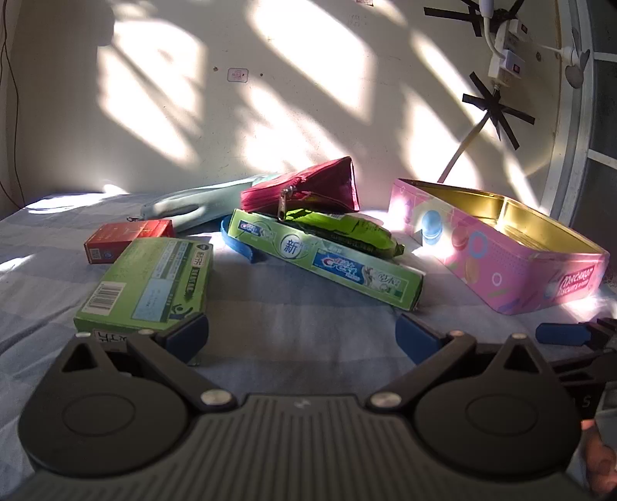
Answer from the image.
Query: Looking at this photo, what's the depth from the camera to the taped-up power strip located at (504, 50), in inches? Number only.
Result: 13.0
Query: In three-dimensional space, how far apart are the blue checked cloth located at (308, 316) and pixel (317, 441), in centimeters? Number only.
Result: 16.5
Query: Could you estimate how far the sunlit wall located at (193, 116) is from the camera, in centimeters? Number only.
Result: 41.9
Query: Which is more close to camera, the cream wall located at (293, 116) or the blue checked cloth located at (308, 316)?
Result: blue checked cloth
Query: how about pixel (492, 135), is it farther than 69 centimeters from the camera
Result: No
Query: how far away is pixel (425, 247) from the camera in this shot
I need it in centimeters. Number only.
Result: 36.1
